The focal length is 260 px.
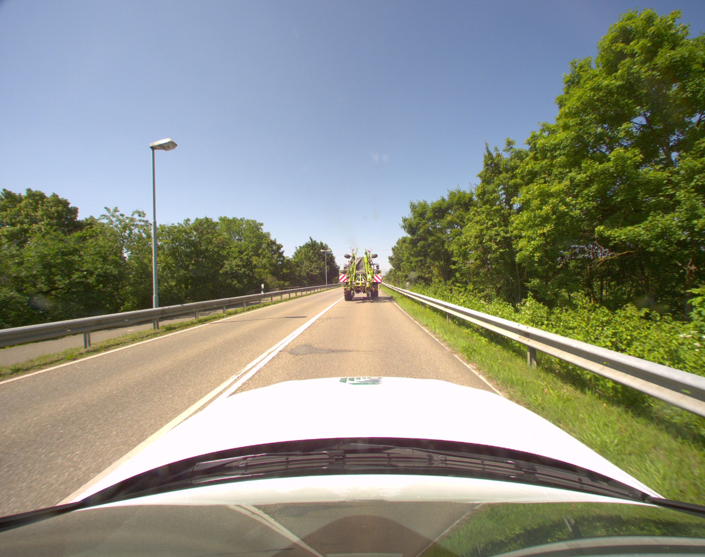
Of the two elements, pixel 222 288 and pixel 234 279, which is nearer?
pixel 222 288

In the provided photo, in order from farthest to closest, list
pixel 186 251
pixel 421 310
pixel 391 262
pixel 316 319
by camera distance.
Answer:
pixel 391 262
pixel 186 251
pixel 421 310
pixel 316 319

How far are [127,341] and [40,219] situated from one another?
33.2m

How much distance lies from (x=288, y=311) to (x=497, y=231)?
10.1 m

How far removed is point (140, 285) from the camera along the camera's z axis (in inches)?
548

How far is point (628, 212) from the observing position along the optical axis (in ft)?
22.5

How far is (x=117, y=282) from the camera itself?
12.7m

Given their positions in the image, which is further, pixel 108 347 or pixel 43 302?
pixel 43 302

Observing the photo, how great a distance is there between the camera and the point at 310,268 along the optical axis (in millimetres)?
54462

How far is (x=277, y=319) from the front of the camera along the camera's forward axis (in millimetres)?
10001

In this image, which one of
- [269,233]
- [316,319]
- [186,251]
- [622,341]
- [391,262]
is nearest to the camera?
[622,341]

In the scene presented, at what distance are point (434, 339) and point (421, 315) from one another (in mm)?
2989

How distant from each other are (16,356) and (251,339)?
6.29m

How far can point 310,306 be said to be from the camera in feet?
48.4

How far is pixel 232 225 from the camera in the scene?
189 ft

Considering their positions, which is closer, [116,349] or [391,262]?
[116,349]

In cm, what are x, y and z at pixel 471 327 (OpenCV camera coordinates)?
(297, 130, 687)

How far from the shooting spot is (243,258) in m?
34.1

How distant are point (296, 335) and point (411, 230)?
16.3 metres

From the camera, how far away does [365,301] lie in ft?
56.7

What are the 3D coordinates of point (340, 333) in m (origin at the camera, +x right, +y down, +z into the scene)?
(-0.46, 1.53, 7.28)

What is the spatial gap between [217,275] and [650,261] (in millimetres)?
23503

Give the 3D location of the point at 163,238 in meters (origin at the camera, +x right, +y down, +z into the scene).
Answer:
(-12.47, -2.46, 16.97)
